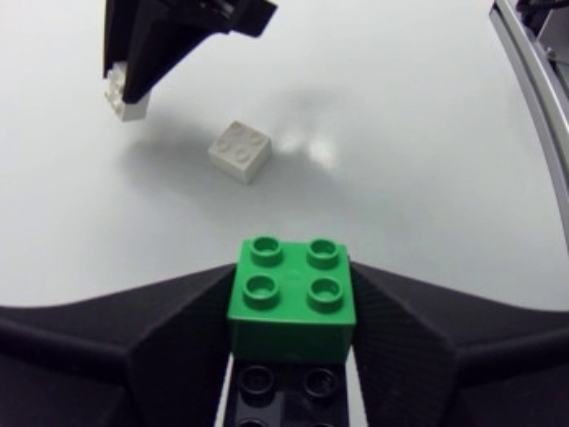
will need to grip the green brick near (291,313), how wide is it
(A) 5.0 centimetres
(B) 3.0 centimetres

(B)

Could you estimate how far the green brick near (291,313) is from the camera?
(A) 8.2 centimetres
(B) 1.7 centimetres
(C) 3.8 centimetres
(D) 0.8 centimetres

(A)

